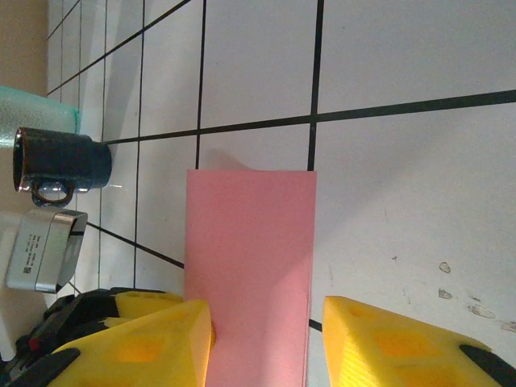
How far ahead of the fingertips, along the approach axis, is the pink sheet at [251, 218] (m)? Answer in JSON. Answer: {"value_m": 0.094}
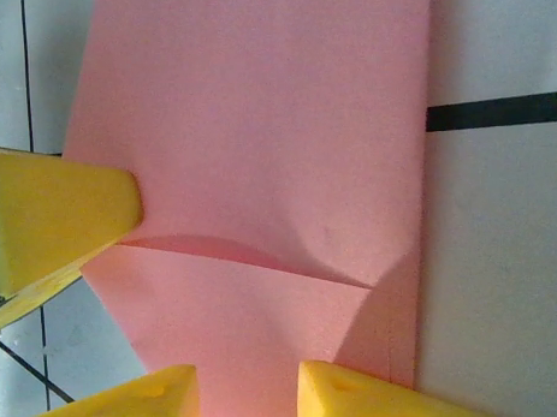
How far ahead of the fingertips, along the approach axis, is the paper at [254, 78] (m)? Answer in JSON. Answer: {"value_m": 0.039}
